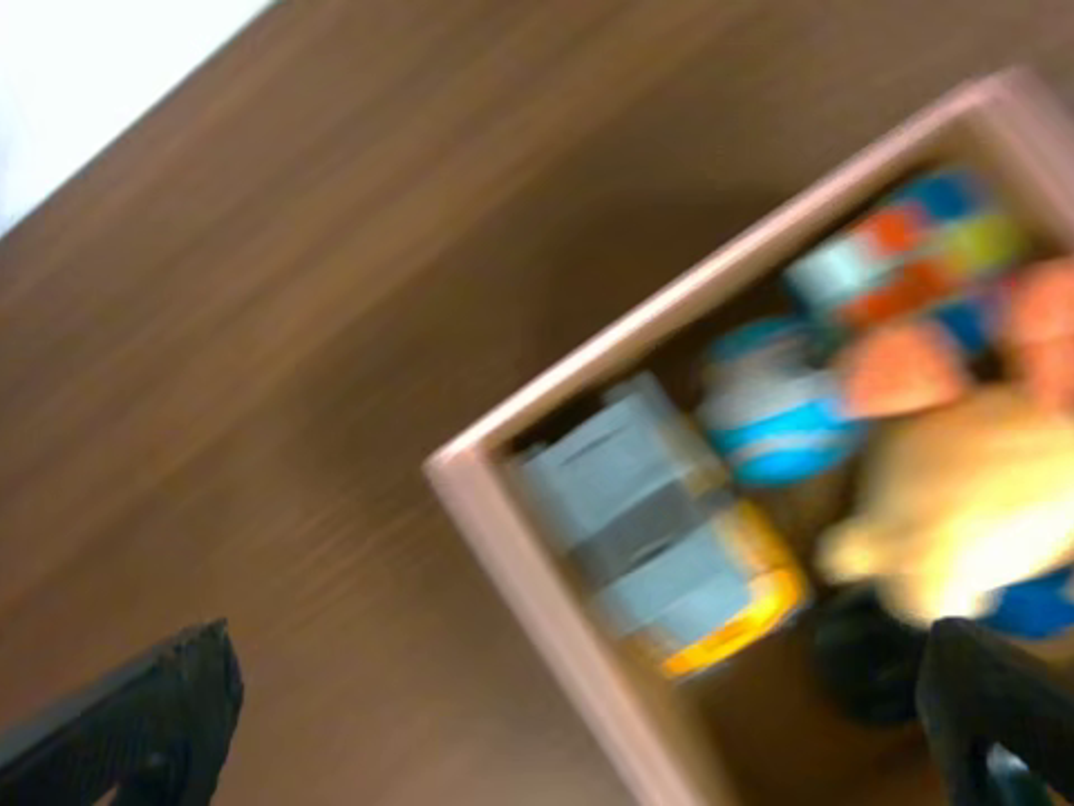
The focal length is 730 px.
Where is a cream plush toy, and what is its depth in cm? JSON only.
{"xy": [987, 536], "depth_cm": 19.6}
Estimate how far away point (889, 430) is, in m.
0.222
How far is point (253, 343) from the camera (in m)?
0.331
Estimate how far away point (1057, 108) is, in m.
0.285
